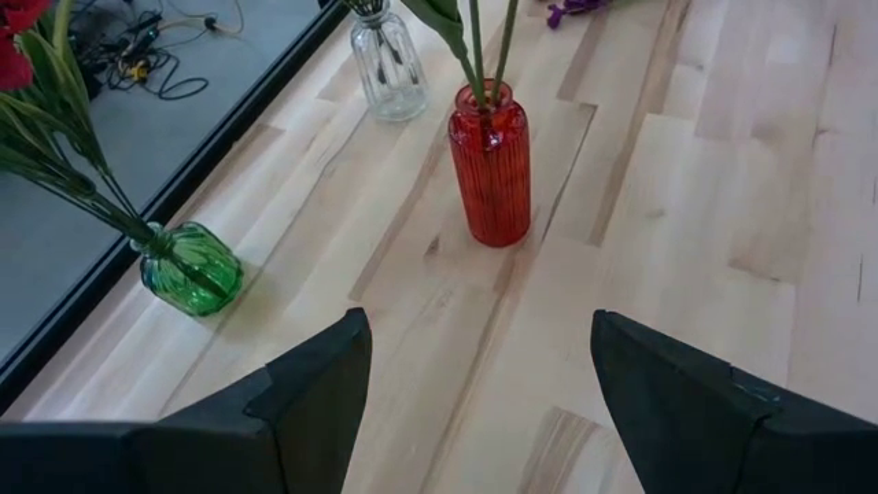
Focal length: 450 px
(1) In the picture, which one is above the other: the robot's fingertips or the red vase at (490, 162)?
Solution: the red vase at (490, 162)
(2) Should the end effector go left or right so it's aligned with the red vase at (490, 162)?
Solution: right
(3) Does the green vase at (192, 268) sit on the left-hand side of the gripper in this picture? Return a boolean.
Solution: true
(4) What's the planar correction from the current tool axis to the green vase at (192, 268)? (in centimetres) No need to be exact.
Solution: left 21 centimetres, down 8 centimetres
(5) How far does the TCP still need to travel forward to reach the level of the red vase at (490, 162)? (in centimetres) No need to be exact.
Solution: 19 centimetres
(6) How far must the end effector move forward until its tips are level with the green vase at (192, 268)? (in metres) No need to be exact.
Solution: 0.23 metres
